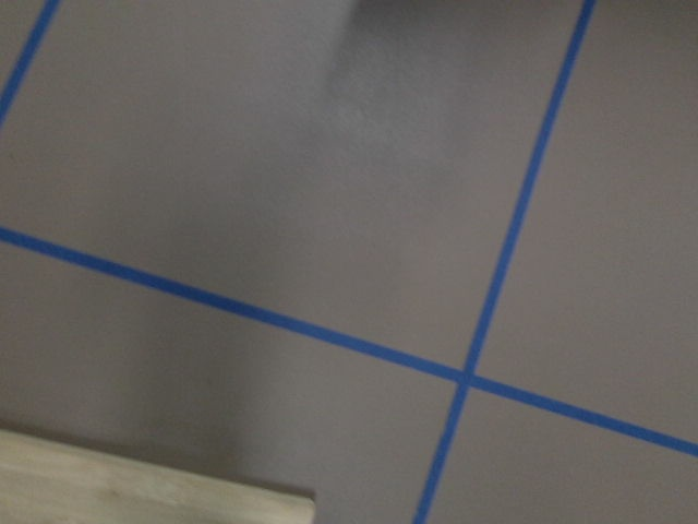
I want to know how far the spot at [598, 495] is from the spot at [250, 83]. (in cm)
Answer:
43.2 cm
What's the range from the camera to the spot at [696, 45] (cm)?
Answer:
45.2 cm
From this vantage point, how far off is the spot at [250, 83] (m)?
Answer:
0.396 m
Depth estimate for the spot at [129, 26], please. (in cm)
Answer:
38.9 cm
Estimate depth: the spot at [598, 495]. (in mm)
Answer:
405 mm
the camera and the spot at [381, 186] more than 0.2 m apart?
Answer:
yes
